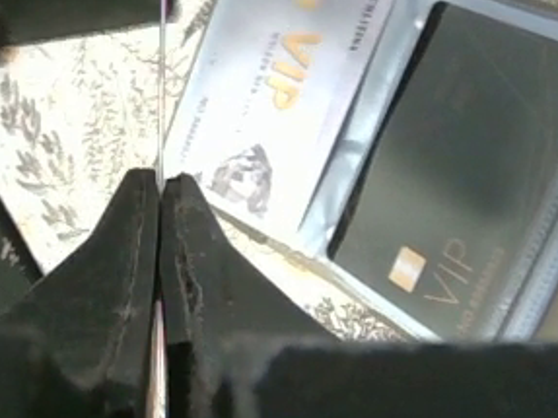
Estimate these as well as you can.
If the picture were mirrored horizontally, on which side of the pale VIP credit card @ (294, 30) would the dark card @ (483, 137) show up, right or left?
Left.
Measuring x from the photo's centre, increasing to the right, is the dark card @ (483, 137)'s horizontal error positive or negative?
Positive.
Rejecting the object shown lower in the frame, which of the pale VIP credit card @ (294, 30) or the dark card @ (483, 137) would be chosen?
The pale VIP credit card.
